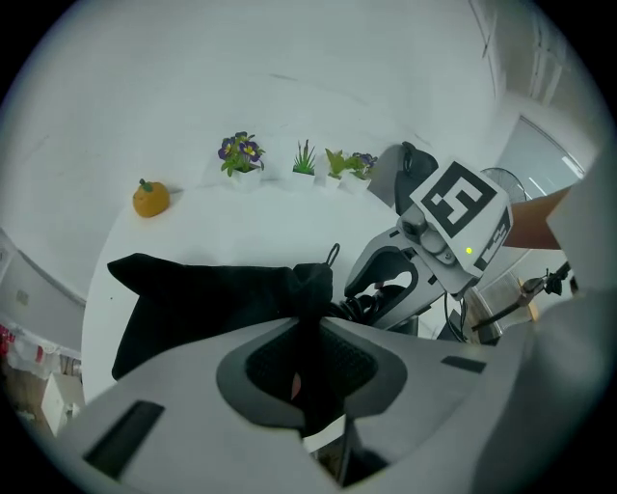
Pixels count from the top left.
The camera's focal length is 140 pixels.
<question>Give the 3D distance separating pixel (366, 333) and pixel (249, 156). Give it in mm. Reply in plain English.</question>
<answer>Measured in 3D, the distance from pixel (366, 333) to pixel (249, 156) is 392 mm.</answer>
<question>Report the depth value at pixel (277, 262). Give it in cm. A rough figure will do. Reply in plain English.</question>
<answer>Measured from the camera, pixel (277, 262) is 26 cm away.</answer>
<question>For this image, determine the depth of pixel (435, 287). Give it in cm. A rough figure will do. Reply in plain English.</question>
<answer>Seen from the camera, pixel (435, 287) lies at a depth of 11 cm.</answer>
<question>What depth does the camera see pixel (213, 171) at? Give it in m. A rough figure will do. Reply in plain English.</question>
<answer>In this image, the depth of pixel (213, 171) is roughly 0.35 m.</answer>
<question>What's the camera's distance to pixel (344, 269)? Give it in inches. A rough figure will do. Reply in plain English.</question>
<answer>Pixel (344, 269) lies at roughly 11 in from the camera.</answer>
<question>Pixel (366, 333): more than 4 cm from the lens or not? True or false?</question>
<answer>true</answer>
